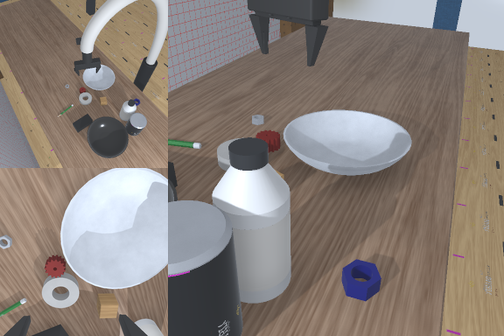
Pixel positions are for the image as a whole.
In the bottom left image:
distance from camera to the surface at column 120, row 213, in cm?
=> About 23.9cm
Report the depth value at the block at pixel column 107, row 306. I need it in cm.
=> About 27.3cm
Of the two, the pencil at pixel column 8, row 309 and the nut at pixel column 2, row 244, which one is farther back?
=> The pencil
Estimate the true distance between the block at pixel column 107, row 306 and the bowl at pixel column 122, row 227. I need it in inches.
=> About 5.7in
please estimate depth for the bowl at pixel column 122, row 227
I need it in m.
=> About 0.248m
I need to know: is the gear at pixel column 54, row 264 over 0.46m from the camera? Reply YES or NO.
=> NO
